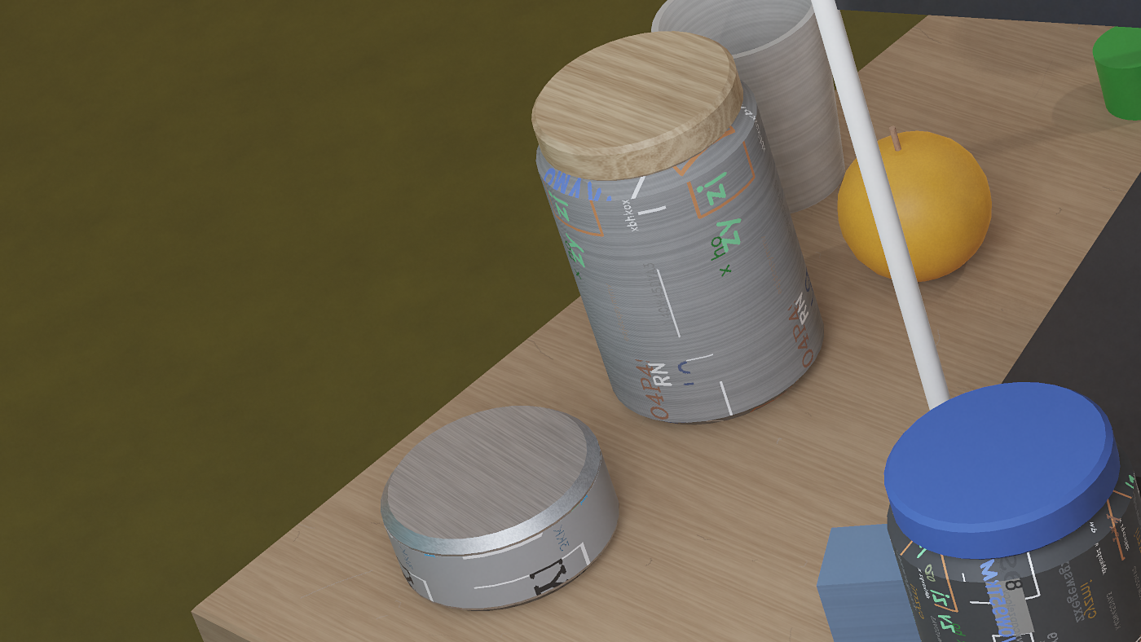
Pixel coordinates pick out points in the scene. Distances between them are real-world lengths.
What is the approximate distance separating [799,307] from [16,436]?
1513 mm

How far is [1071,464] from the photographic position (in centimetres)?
139.0

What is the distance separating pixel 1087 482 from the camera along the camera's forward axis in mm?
1382

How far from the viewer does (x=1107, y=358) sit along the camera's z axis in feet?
5.252

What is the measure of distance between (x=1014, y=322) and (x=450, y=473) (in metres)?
0.224

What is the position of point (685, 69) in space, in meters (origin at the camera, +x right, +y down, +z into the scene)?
(0.043, -0.093, 1.619)

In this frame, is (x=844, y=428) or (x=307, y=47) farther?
(x=307, y=47)

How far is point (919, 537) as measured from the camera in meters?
1.395

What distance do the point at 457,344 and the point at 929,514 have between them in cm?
165.0

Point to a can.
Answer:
(500, 507)

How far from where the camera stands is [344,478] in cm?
293.6

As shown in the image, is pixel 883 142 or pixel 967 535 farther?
pixel 883 142

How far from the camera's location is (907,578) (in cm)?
141.4

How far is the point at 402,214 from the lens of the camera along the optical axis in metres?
3.180

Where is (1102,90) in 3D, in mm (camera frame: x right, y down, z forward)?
(214, -93, 1755)

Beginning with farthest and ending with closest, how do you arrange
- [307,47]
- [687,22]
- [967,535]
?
[307,47], [687,22], [967,535]

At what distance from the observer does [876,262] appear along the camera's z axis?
1680 millimetres

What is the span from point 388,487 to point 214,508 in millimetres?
1335
